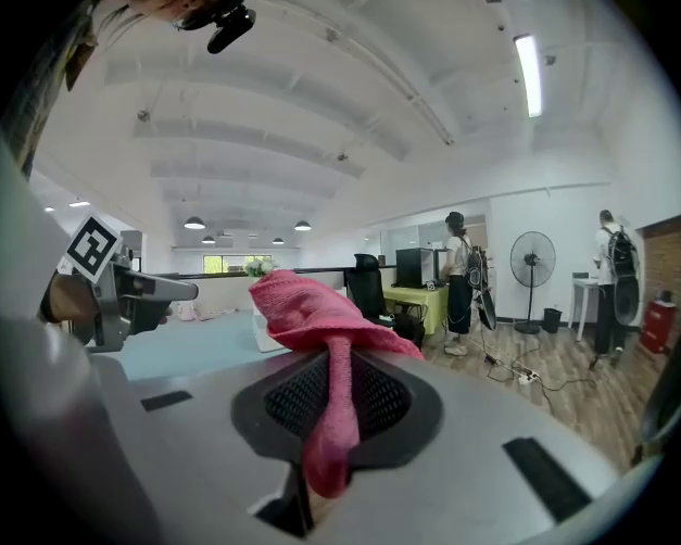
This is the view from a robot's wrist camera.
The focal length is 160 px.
- I want to know how far the surface at (x=413, y=177) is from the camera. In m, please.
- 3.0 metres
- Which one is closer to the lens, the surface at (x=331, y=202) or the surface at (x=425, y=395), in this image?
- the surface at (x=425, y=395)
- i need the depth for the surface at (x=403, y=144)
In m, please.
- 2.7 metres
- How do the surface at (x=261, y=288) and the surface at (x=293, y=213) compare, which is closer to the camera?
- the surface at (x=261, y=288)
- What depth does the camera see the surface at (x=239, y=211) at? In m, please.
- 4.8 metres
- distance the surface at (x=413, y=177) and the surface at (x=261, y=288)
In m, please.
- 3.9 metres
